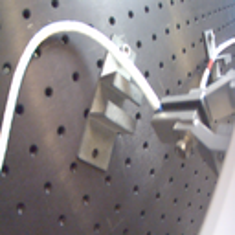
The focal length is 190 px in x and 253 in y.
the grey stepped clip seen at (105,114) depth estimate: 13.4 centimeters
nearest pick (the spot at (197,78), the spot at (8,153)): the spot at (8,153)
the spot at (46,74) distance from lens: 13.5 centimeters
